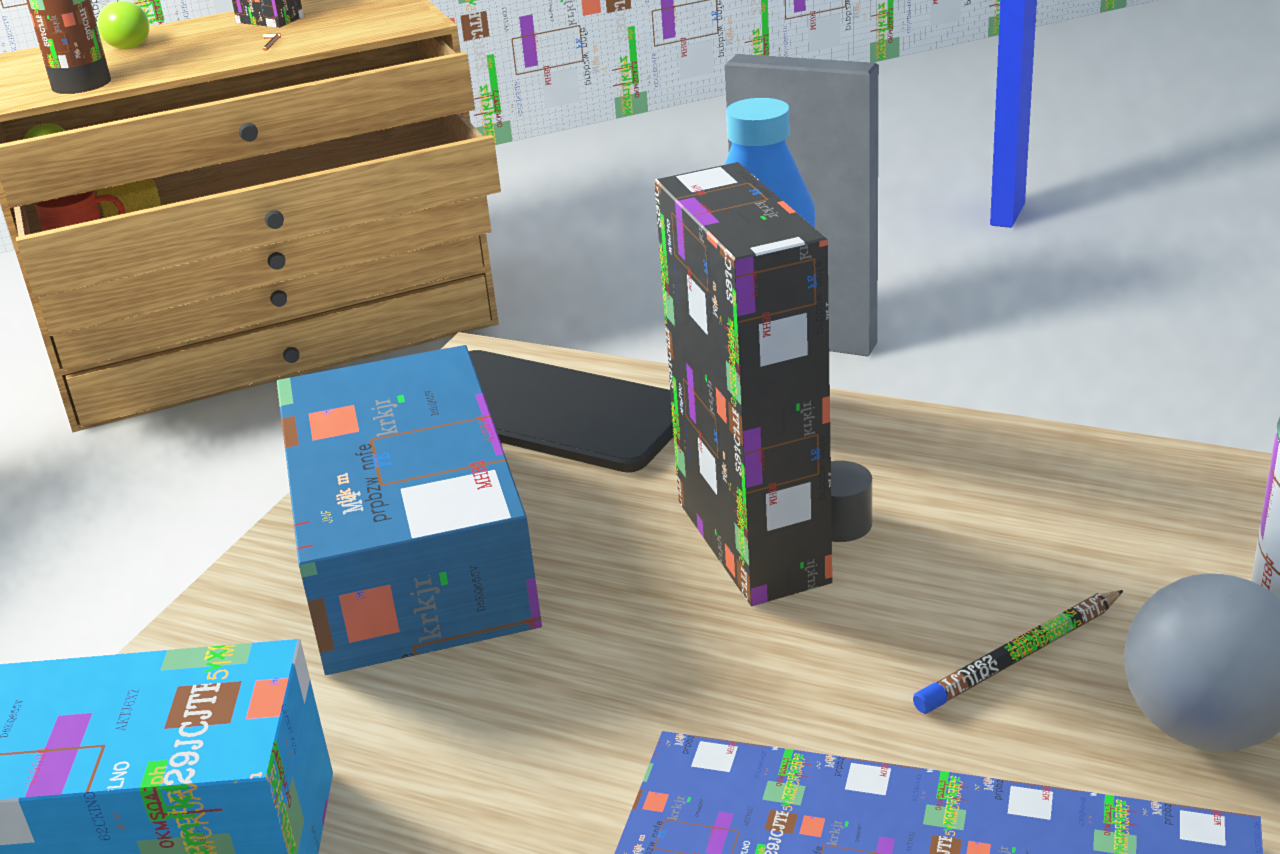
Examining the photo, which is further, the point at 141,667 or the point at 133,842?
the point at 141,667

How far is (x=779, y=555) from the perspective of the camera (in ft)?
2.24

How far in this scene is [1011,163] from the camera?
284.6cm

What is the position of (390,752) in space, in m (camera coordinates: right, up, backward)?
(-0.101, -0.132, -0.630)

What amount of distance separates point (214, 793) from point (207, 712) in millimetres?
37

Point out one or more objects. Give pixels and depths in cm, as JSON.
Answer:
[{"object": "ball", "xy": [1208, 661], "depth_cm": 55.9}, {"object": "phone", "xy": [574, 412], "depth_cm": 83.1}]

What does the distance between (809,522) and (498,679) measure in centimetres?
15.1

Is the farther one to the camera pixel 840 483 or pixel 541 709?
pixel 840 483

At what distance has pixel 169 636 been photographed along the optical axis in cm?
70.6

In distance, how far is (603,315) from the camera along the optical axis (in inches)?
107.84

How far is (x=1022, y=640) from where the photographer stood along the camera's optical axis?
2.118ft

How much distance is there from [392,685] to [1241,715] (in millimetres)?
340

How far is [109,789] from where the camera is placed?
0.52 m

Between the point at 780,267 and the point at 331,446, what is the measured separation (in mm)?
237

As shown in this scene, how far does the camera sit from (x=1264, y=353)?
8.059ft

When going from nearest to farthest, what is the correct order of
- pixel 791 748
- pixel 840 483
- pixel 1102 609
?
1. pixel 791 748
2. pixel 1102 609
3. pixel 840 483

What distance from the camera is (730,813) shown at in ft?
1.87

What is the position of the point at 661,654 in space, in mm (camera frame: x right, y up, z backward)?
(9, -98, -669)
